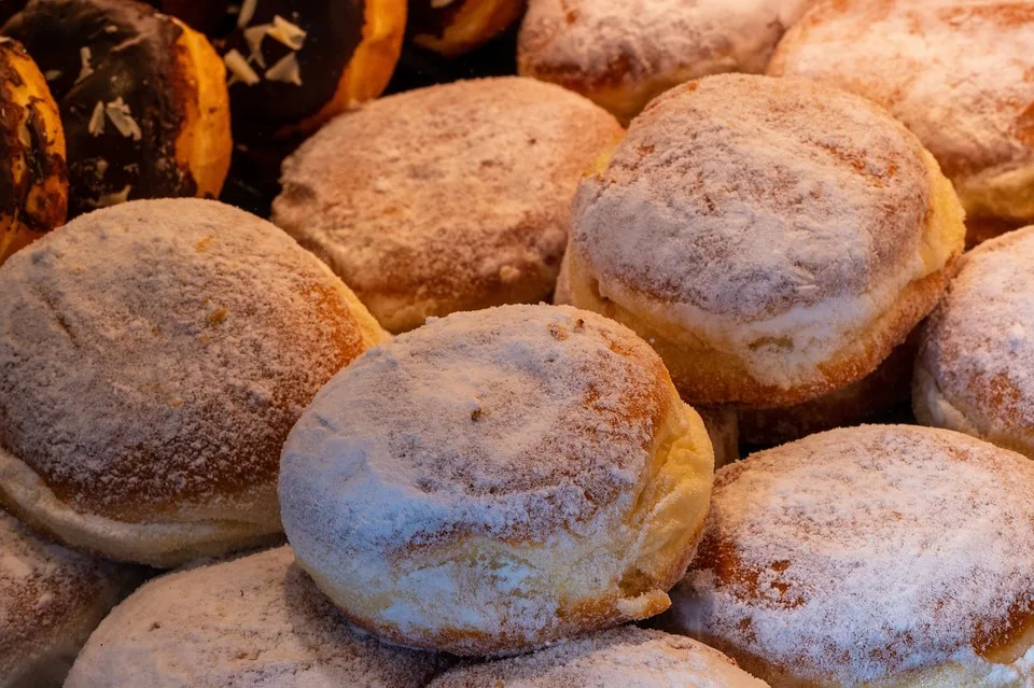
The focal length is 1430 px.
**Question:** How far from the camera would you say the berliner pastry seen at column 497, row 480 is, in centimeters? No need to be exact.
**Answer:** Roughly 28 centimeters from the viewpoint.

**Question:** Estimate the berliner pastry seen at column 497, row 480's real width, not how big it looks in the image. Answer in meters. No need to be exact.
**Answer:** That'd be about 0.09 meters.

